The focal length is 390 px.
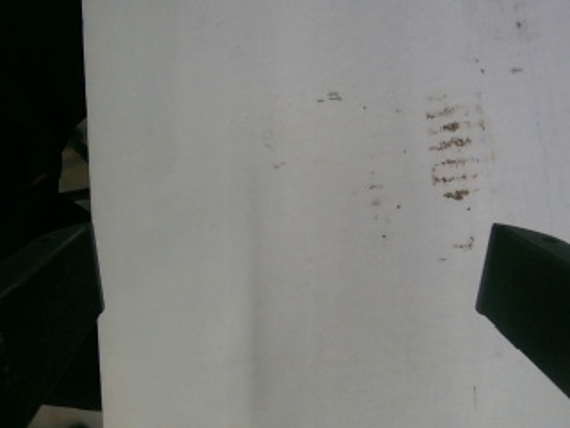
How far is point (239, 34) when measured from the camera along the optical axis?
0.253m

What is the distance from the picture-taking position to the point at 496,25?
27.1cm

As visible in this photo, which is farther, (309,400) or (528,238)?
(309,400)

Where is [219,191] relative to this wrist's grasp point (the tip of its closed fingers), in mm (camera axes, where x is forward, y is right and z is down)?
(134, -41, -23)

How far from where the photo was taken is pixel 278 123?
25.2 cm

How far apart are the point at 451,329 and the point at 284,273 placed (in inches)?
4.47

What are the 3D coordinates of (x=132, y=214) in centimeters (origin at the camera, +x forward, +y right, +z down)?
(24.0, -9.8, 0.1)

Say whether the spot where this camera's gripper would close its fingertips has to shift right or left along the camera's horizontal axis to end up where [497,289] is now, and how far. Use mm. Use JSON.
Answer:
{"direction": "right", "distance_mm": 52}

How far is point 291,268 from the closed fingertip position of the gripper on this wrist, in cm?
13.8

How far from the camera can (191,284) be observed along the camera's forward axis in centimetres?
24.1

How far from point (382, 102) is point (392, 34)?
47 millimetres

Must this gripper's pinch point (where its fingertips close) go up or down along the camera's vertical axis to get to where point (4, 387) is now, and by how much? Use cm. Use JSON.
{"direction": "down", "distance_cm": 1.9}

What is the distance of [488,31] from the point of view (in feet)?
0.886

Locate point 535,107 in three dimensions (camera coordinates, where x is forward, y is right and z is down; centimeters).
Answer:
(27.1, 16.5, -7.0)

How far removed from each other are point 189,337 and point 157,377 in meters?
0.031

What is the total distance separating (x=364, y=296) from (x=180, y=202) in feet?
0.433

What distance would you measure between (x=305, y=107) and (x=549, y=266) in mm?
194

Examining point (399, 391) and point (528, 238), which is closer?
point (528, 238)

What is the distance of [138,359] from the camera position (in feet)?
0.770

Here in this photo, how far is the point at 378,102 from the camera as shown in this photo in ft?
0.852

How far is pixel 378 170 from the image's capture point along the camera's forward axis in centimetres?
25.8

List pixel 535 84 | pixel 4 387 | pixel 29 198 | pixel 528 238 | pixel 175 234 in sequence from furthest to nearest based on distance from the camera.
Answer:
1. pixel 29 198
2. pixel 535 84
3. pixel 175 234
4. pixel 528 238
5. pixel 4 387

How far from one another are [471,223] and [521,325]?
0.186 meters

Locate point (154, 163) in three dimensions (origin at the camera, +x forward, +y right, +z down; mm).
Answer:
(243, -85, -33)

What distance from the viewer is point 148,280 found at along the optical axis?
238 mm

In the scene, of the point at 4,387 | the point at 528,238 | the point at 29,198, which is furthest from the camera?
the point at 29,198

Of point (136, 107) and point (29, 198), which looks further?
point (29, 198)
